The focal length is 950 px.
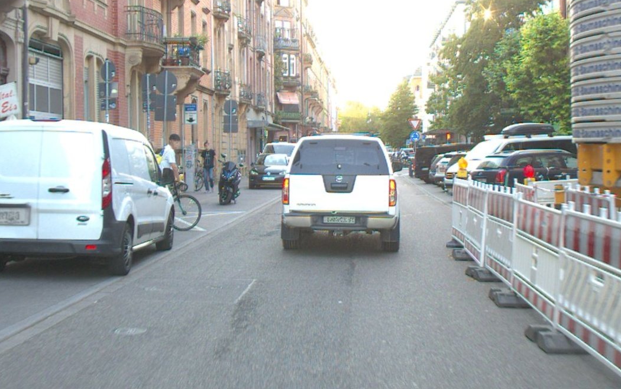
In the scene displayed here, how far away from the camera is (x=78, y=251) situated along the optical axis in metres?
11.0

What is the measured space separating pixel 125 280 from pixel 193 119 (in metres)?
24.7

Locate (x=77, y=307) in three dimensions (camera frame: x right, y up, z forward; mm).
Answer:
(-2288, -1057, 9459)

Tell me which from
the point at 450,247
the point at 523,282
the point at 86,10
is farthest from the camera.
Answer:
the point at 86,10

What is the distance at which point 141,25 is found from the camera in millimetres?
29879

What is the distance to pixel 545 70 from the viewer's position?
156 ft

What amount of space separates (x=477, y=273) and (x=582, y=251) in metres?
4.69

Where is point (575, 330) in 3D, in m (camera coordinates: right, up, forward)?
(2.07, -1.00, 7.51)

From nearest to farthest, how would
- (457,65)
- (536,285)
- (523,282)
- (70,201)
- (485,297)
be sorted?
1. (536,285)
2. (523,282)
3. (485,297)
4. (70,201)
5. (457,65)

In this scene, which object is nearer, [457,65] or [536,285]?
[536,285]

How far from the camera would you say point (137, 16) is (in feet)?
96.9

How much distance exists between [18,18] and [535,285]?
547 inches

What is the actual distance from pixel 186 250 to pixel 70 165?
404 cm

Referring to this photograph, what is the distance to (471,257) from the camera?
14.1 m

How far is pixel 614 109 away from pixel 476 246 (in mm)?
2511

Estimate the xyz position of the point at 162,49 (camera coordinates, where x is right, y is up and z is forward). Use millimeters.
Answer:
(-4572, 4279, 29394)

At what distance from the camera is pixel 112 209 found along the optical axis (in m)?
11.2

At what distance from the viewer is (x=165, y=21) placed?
33.9 meters

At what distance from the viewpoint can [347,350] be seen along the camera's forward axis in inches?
301

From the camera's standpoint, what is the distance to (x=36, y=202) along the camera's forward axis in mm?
11051

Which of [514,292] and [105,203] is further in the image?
[105,203]

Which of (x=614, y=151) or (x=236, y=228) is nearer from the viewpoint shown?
(x=614, y=151)

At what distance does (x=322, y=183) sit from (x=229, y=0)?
126ft
